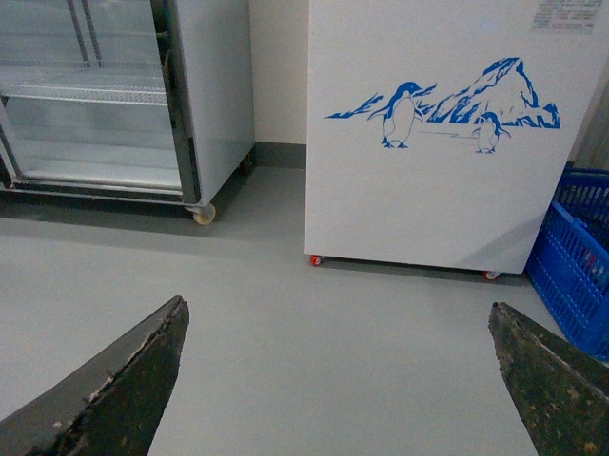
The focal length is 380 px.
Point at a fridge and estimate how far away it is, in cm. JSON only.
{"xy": [449, 106], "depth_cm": 70.8}
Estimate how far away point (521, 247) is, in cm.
84.6
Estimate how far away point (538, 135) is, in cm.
70.9
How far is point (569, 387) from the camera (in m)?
0.073
